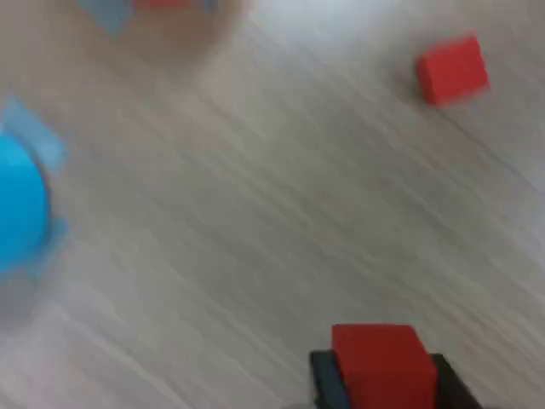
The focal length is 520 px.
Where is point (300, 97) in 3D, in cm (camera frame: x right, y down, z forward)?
(1.6, -5.9, 28.3)

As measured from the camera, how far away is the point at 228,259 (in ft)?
0.997

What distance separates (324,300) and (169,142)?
0.416 ft

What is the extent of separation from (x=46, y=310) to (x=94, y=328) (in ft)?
0.105

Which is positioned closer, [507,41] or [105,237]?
[507,41]

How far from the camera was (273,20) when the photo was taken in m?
0.278

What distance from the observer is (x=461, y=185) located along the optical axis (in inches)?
11.10

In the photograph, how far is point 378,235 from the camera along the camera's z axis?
292 mm

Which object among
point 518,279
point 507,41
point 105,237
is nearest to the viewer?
point 507,41

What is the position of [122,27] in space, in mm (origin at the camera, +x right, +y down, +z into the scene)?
(-82, -98, 287)

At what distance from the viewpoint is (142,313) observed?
1.036 ft

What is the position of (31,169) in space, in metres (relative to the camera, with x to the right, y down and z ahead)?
(-0.135, -0.021, 0.296)

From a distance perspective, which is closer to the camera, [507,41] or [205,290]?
[507,41]

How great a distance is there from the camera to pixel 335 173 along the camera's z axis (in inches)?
11.35

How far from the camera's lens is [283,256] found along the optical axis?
300 mm

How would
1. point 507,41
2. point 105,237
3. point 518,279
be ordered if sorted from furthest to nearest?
1. point 105,237
2. point 518,279
3. point 507,41

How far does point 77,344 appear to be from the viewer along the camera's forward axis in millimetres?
324

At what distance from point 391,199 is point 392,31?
0.089m

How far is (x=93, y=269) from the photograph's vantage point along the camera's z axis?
314 mm

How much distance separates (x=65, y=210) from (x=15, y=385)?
0.121 m

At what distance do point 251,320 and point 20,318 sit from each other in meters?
0.145

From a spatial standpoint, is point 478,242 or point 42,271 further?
point 42,271

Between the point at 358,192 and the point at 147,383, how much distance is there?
174 mm
